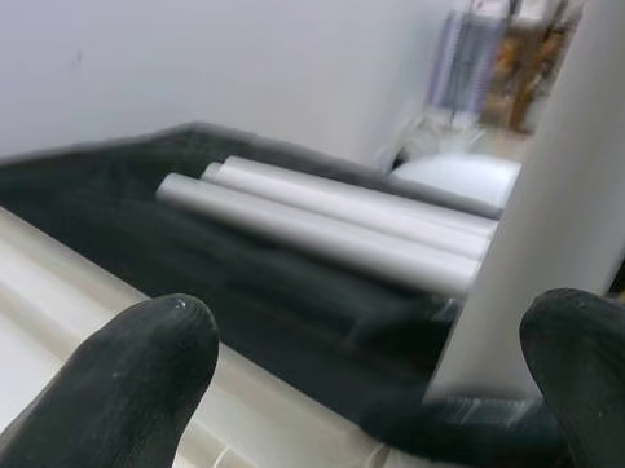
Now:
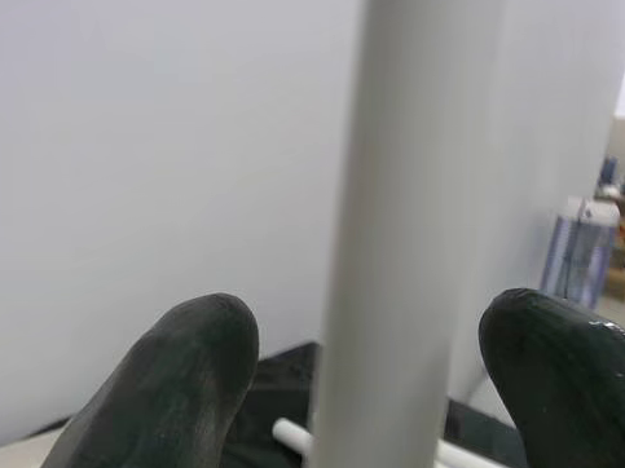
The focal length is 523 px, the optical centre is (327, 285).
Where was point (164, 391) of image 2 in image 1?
on the gripper
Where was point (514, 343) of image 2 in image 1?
on the gripper
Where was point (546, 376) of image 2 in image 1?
on the gripper
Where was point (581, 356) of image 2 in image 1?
on the gripper
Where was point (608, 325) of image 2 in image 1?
on the gripper
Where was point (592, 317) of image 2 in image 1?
on the gripper
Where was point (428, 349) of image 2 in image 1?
moved
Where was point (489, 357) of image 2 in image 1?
on the gripper
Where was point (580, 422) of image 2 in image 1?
on the gripper
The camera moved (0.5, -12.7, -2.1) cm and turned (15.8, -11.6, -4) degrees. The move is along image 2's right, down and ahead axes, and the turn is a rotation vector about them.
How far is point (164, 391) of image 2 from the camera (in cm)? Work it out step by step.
Match in image 1: it moves with the camera, so can't triangulate
Estimated depth ≈ 6.5 cm
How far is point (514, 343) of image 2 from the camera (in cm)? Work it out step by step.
Match in image 1: it moves with the camera, so can't triangulate
Estimated depth ≈ 8.7 cm
